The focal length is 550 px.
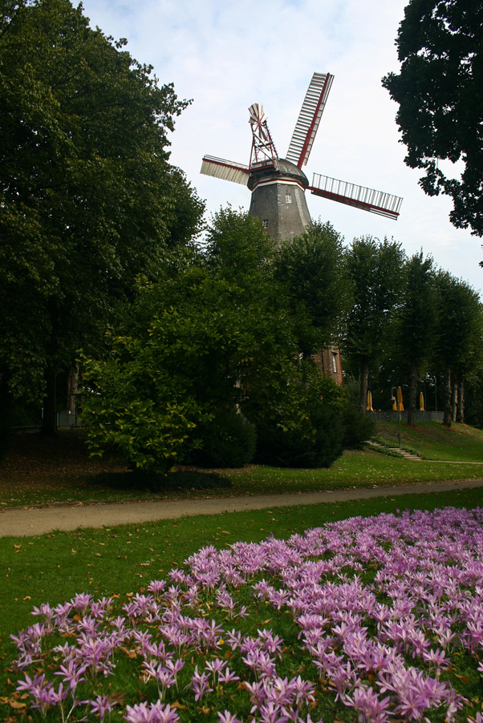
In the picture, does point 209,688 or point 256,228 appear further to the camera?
point 256,228

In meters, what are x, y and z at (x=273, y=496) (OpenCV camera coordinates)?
(0.90, 3.72, 15.13)

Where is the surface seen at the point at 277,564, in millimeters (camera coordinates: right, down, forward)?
(400, 2270, 6143)

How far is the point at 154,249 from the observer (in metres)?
21.8

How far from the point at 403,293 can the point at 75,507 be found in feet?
113

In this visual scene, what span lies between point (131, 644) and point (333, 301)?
31.9m

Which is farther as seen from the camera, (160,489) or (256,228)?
(256,228)

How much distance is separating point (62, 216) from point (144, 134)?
18.5 feet

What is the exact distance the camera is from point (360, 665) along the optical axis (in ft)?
11.2

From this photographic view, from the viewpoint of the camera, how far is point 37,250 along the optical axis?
50.6 feet

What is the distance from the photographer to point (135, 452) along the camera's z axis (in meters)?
14.3

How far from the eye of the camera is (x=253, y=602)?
544 centimetres

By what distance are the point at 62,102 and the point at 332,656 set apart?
21.0 metres

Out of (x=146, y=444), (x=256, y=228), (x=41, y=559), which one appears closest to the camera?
(x=41, y=559)

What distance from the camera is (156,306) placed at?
17.2 meters

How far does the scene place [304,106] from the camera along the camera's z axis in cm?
5227

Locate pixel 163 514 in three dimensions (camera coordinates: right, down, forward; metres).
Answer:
(-1.67, 3.26, 11.79)

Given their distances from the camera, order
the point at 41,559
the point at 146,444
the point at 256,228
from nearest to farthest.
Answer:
the point at 41,559, the point at 146,444, the point at 256,228

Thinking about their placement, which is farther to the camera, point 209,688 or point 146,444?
point 146,444

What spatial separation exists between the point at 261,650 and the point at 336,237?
1439 inches

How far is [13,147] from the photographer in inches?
696

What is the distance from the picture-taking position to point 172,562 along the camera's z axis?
280 inches

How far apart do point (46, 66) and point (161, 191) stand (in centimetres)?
681
